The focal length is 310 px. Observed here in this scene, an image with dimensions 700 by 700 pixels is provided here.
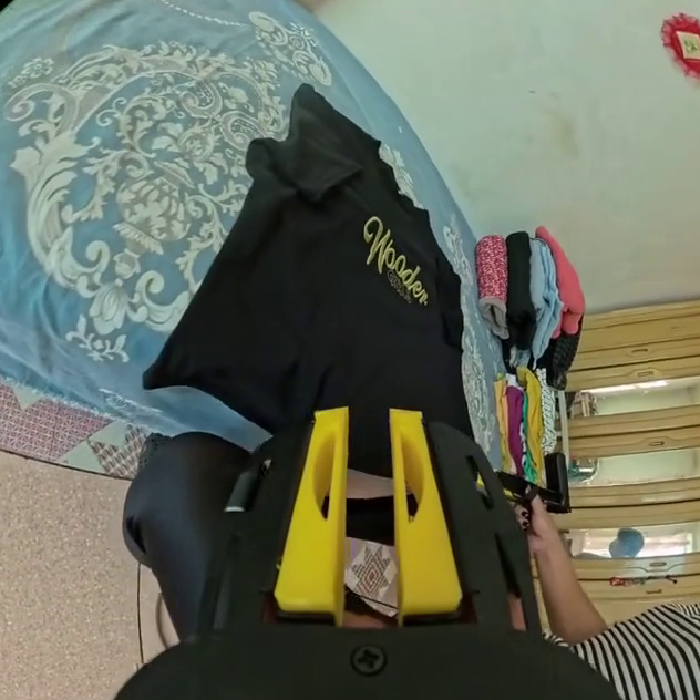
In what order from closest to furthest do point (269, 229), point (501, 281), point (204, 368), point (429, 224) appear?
point (204, 368), point (269, 229), point (429, 224), point (501, 281)

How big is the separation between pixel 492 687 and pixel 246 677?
0.146ft

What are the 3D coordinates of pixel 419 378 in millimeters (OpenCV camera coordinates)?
(125, 48, 555)

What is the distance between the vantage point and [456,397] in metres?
0.669

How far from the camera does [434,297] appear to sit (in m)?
0.687

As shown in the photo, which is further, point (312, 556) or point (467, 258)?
point (467, 258)

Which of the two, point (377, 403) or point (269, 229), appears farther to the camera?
point (377, 403)

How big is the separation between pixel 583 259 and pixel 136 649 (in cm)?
220.4

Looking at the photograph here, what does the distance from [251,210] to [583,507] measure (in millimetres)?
1803

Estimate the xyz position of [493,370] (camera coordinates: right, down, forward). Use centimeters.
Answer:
(51.5, 5.6, 105.8)

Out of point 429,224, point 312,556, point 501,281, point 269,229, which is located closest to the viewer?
point 312,556

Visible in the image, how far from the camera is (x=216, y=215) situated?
289mm

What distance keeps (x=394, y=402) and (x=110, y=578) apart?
741mm

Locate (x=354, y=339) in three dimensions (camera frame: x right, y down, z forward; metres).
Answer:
(0.007, -0.015, 0.425)

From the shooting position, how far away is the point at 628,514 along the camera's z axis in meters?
1.000

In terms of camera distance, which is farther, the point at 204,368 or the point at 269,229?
the point at 269,229

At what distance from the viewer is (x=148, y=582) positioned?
20.28 inches

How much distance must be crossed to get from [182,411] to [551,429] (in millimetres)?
1090

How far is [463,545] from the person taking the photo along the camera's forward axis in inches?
2.43

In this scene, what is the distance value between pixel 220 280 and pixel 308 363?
12.8 centimetres

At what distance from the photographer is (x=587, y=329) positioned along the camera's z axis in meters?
1.523

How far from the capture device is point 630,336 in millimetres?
1326

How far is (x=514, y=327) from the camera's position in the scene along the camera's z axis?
108.1 centimetres
